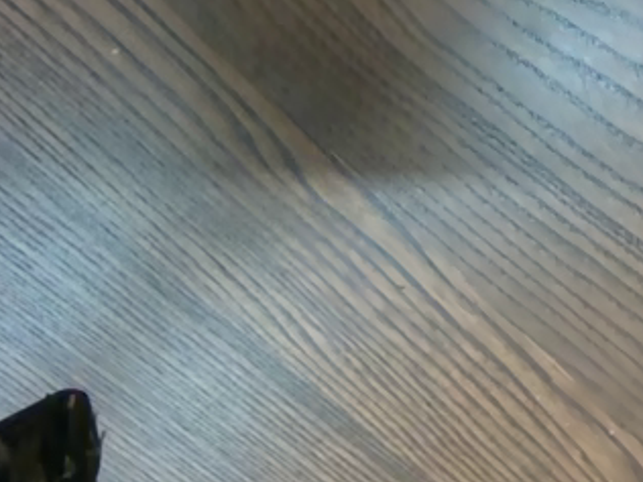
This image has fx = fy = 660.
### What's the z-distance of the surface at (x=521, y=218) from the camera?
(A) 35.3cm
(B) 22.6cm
(B)

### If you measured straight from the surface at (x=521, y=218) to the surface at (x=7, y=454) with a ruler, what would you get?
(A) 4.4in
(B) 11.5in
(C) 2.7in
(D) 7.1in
(D)

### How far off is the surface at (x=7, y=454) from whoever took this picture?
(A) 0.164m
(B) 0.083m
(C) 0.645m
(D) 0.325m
(B)

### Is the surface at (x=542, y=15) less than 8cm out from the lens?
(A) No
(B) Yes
(A)

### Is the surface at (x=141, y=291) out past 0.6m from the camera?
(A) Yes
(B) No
(B)

